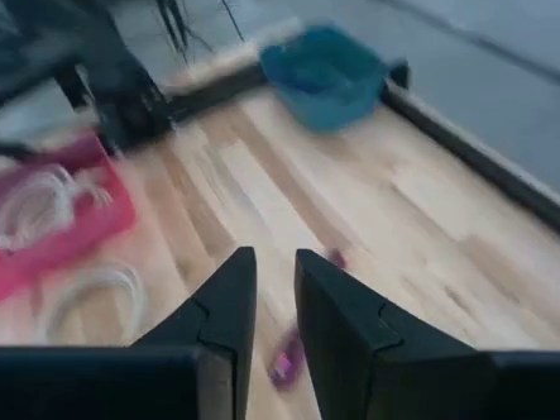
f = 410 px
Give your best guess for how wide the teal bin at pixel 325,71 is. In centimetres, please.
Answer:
~16.2 centimetres
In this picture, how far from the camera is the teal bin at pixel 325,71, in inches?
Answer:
~29.5 inches
